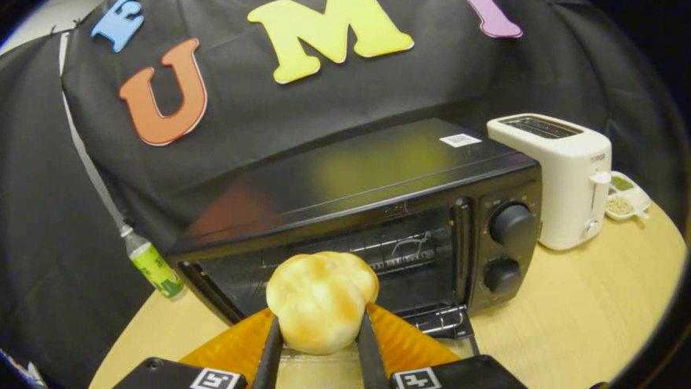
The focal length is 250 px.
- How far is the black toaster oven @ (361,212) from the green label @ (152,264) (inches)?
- Around 17.6 inches, point to point.
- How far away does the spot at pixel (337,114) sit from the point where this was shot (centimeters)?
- 54.4 centimeters.
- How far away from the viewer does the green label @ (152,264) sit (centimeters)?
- Approximately 35.6 centimeters.
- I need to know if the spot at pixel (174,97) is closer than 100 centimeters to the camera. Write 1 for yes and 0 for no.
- 1
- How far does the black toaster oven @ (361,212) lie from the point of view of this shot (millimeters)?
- About 155 millimeters.
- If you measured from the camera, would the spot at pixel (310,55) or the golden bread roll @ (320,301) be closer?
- The golden bread roll @ (320,301) is the nearer one.
